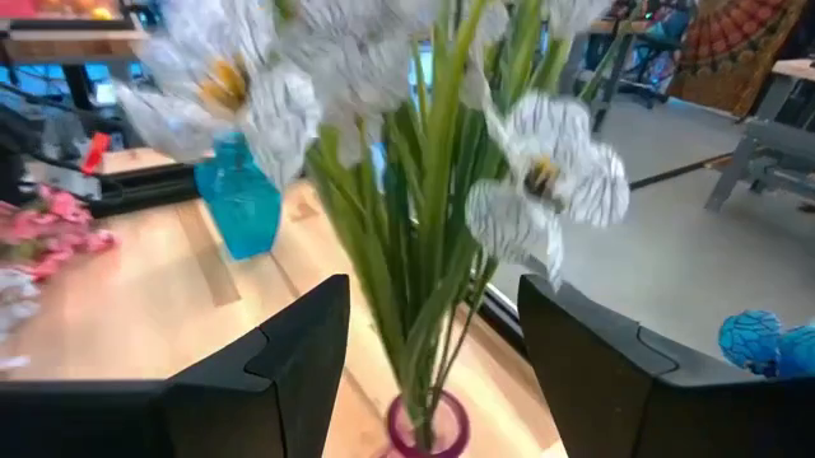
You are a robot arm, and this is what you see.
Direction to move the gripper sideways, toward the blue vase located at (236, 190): left.
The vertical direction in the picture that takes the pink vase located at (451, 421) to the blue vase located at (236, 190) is up.
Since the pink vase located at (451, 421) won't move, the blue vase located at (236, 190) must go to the right in the image to meet it.
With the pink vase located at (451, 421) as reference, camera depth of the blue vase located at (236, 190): farther.
